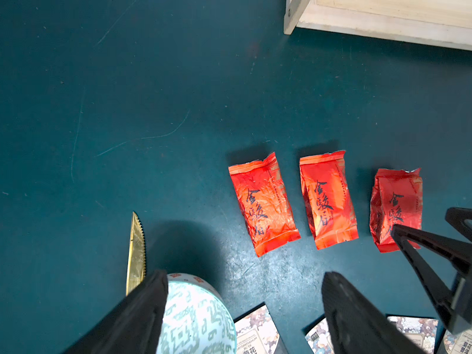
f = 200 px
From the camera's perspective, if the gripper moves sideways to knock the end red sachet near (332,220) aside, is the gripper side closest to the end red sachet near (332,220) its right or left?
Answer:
right
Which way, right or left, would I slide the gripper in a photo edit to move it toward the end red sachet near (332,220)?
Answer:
right
